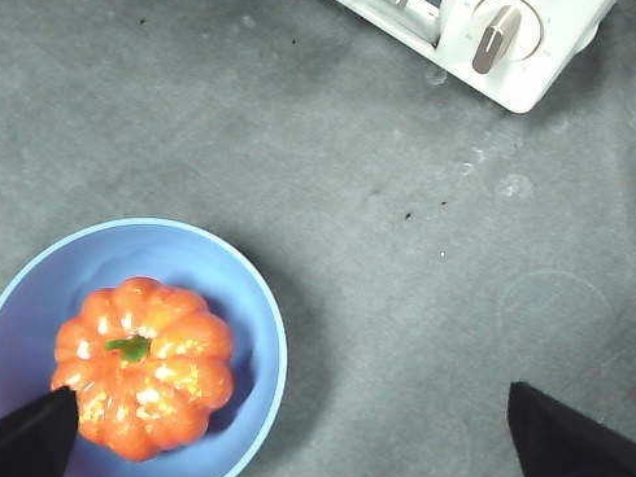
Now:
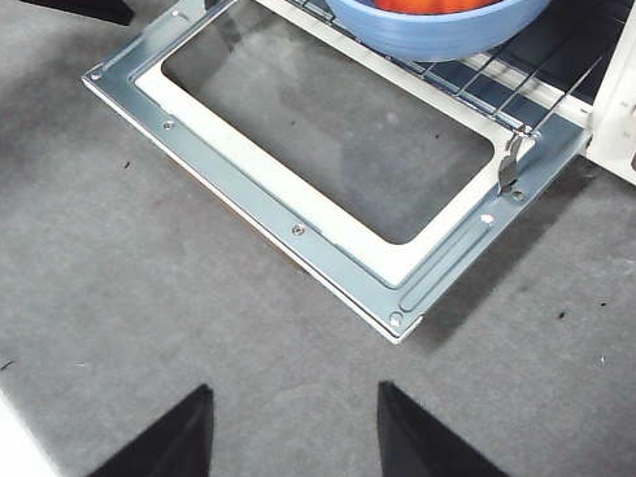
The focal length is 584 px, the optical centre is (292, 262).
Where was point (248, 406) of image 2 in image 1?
hidden
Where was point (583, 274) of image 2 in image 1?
[428, 176]
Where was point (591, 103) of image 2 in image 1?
[437, 5]
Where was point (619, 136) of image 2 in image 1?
[462, 38]
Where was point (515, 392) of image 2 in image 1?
[367, 287]
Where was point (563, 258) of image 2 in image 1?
[411, 162]
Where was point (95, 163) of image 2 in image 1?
out of view
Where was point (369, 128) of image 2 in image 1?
[224, 29]
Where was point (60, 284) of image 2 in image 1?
out of view
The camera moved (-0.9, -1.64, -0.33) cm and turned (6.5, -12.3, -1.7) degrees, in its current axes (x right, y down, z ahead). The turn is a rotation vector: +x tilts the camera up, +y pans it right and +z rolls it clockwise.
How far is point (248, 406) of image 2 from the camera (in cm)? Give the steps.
Match in image 1: hidden, so can't triangulate
Depth ≈ 33.0 cm
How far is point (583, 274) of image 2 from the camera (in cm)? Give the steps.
Match in image 1: (428, 176)
Lens distortion: small
Without the rotation = (428, 176) rotated by (-6.5, 12.3, 1.7) degrees = (569, 245)
Shift in y = 245 − 274 = -29 px
Pixels from centre = 245 − 262 = -17 px
Depth = (focal length × move down − pixels from centre × move ahead) ÷ shift = (584 × (-1.64) − (-17) × (-0.33)) ÷ (-29) = (-957.76 − 5.61) ÷ (-29) = -963.37 ÷ (-29) = 33.2 cm
